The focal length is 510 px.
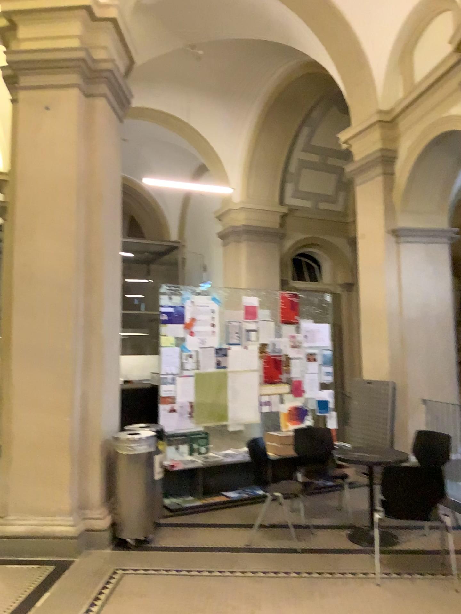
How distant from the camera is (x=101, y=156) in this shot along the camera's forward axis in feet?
15.5

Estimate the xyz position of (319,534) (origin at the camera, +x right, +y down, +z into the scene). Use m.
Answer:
(0.75, 1.96, 4.36)

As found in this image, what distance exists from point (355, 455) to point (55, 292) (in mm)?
2885

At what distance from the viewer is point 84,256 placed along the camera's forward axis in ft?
14.8

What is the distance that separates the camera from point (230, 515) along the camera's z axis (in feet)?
15.9

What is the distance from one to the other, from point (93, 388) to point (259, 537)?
191 centimetres

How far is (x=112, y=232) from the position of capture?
4879 mm

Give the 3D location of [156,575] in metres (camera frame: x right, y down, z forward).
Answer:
(-0.54, 1.95, 3.69)

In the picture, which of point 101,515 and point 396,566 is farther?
point 101,515

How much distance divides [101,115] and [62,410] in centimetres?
270

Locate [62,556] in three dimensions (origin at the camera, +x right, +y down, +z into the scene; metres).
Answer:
(-1.33, 1.97, 4.01)

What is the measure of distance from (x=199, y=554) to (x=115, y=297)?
2383 mm

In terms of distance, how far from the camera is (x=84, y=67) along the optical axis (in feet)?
15.0

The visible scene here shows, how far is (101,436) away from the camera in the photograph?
457cm

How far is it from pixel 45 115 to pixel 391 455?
418cm

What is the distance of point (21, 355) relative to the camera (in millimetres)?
4316

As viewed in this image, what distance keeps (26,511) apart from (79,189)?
2.74m

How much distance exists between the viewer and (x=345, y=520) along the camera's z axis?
4617mm

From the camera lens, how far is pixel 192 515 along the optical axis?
15.9 feet
